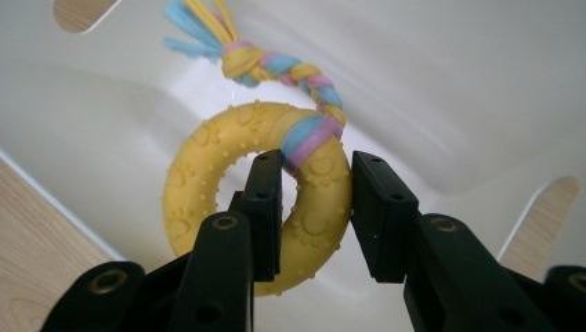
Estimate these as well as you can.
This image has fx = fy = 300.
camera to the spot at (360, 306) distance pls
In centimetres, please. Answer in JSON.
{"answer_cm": 22.4}
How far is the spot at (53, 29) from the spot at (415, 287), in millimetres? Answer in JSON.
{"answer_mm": 209}
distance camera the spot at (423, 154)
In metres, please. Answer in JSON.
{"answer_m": 0.241}
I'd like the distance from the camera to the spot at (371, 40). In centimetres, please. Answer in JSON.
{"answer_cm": 21.8}
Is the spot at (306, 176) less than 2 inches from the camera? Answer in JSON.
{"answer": false}
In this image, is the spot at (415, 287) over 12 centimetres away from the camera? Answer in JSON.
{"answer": false}
